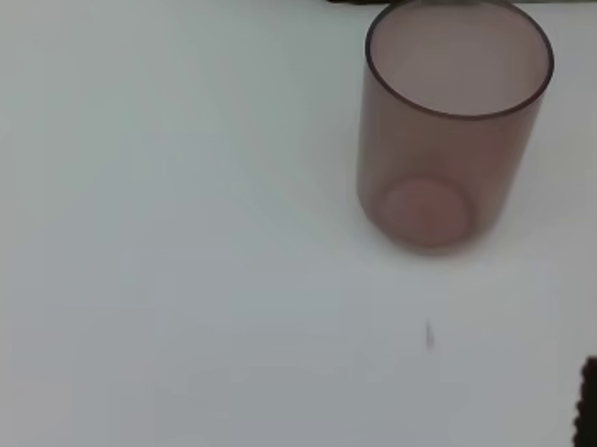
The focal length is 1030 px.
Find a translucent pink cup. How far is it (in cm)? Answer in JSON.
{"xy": [459, 63], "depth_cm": 40.7}
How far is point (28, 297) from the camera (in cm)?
42.5
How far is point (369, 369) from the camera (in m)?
0.403
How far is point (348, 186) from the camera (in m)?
0.461
